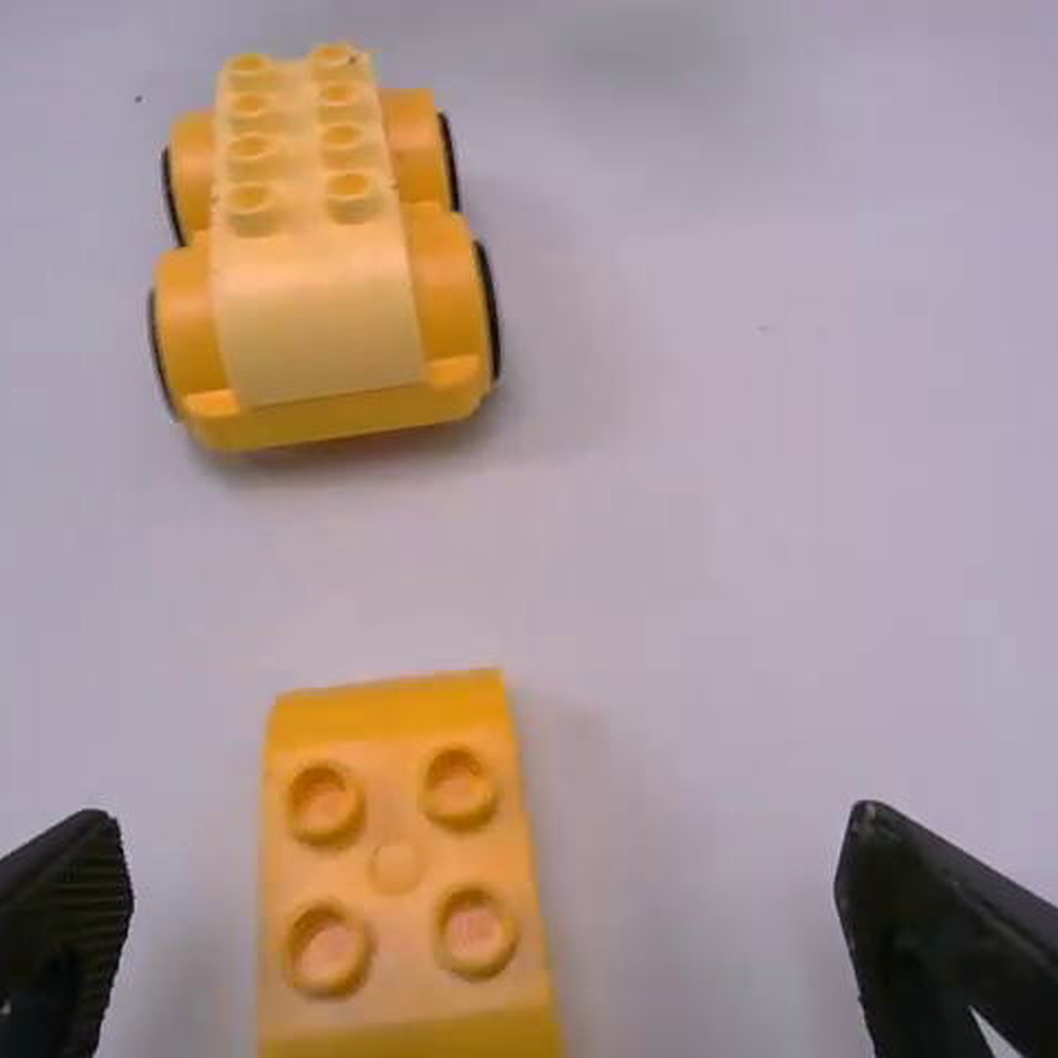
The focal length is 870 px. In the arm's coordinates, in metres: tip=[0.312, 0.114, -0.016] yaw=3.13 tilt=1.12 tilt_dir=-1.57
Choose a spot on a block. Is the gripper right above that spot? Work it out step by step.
Block: at (400, 860)
Spot straight below the gripper: (479, 863)
Offset right in the picture ≈ -0.009 m
Offset up in the picture ≈ 0.000 m
Picture right, in the arm's axes = (cos(yaw), sin(yaw)) = (cos(3.13), sin(3.13)) = (-1.000, 0.012)
Picture up, in the arm's axes = (-sin(yaw), cos(yaw)) = (-0.012, -1.000)
Move = offset right · picture right + offset up · picture up = -0.009 · (-1.000, 0.012) + 0.000 · (-0.012, -1.000) = (0.009, 0.000) m
New position = tip + move = (0.312, 0.114) + (0.009, 0.000) = (0.321, 0.114) m
Length of the move = √(0.009² + 0.000²) = 0.009 m
Lined up (within 0.02 m)? 0.009 < 0.02, so yes
